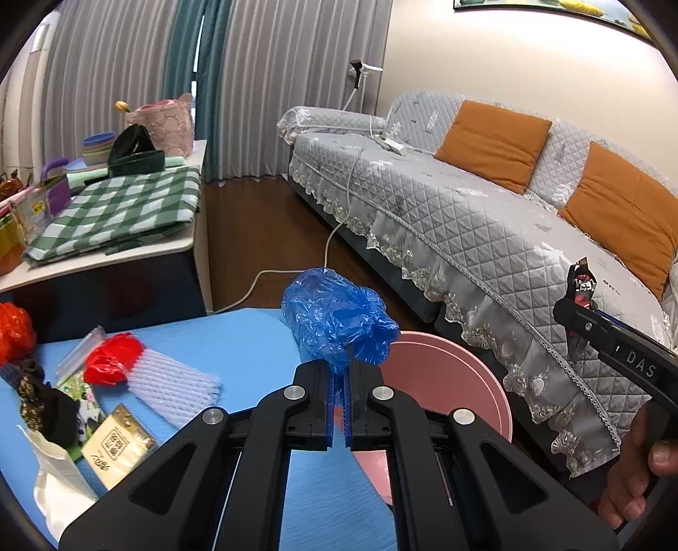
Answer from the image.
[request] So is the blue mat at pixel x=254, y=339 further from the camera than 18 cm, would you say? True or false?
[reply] True.
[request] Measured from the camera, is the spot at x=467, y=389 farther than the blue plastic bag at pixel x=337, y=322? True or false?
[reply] True.
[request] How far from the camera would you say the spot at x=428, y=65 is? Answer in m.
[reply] 1.302 m or so.
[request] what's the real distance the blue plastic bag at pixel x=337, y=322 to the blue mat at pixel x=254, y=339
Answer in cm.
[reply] It comes to 19.2 cm.
